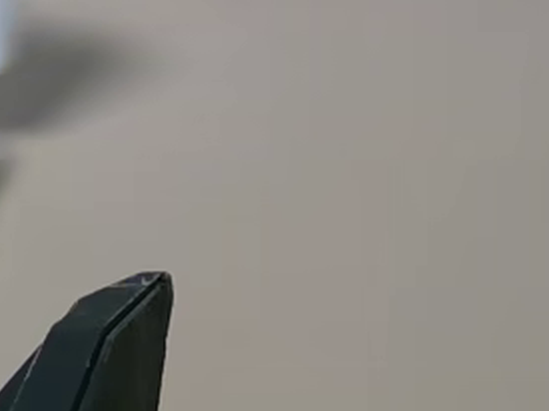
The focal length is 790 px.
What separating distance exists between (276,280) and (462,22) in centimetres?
16.7

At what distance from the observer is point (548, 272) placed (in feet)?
0.772

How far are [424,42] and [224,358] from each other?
173 millimetres

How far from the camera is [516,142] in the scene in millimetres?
279

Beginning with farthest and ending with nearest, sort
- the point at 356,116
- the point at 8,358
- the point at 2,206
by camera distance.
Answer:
the point at 356,116 > the point at 2,206 > the point at 8,358

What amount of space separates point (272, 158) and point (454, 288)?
7.4 centimetres

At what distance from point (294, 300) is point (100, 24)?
0.477 ft

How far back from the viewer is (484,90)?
0.983ft

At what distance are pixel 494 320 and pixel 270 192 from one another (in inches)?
3.12

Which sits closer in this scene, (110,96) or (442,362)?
(442,362)

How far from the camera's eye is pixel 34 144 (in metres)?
0.256

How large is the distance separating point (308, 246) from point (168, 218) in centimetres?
4.2

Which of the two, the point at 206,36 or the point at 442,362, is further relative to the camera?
the point at 206,36

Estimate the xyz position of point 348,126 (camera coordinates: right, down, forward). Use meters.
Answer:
(0.026, -0.027, 0.276)

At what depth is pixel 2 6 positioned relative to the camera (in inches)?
10.00

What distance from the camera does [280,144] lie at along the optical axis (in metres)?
0.266

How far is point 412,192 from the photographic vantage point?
0.838 ft

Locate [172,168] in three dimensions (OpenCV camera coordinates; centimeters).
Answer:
(-3.2, -1.1, 25.3)

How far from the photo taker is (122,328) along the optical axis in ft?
0.325

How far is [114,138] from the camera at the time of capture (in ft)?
0.855

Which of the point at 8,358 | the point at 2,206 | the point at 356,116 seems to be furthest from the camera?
the point at 356,116

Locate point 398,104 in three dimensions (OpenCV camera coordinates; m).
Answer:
(0.045, -0.036, 0.288)
